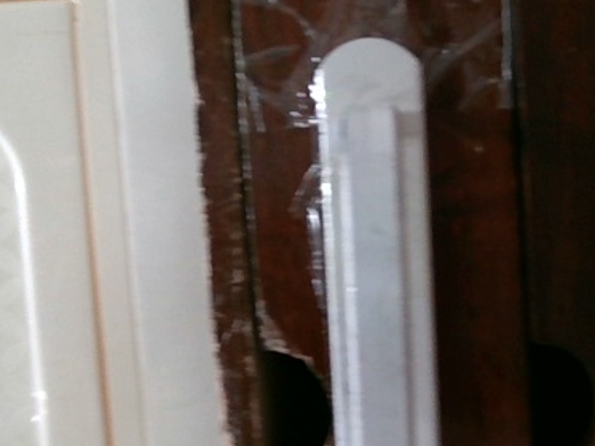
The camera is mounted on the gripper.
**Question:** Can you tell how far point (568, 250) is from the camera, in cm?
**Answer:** It's about 17.5 cm away.

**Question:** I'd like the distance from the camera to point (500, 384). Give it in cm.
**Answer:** 17.6 cm.

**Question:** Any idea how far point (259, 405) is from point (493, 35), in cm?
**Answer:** Close to 13.2 cm.

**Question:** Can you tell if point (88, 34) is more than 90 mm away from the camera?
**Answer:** Yes

